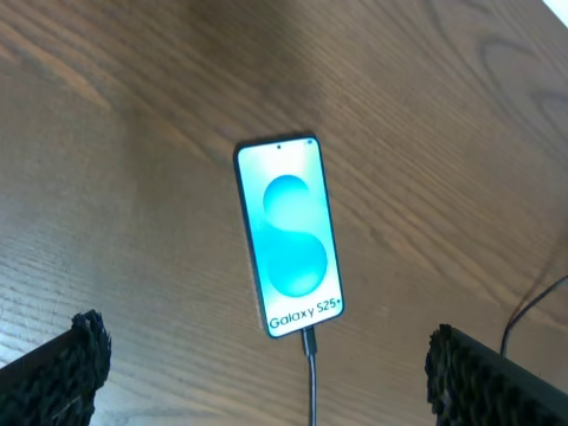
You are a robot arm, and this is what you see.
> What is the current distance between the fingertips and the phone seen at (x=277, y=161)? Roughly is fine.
22 centimetres
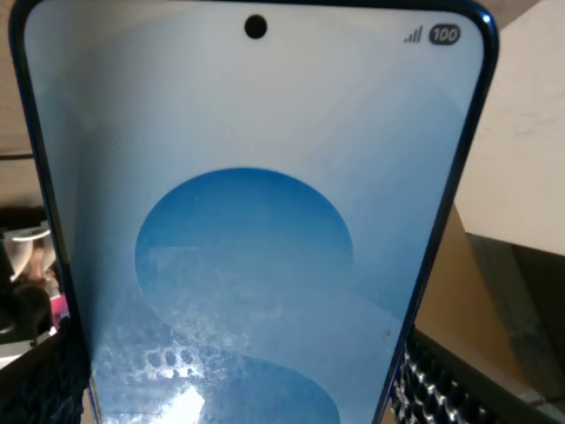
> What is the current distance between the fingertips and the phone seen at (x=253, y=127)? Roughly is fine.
6 centimetres
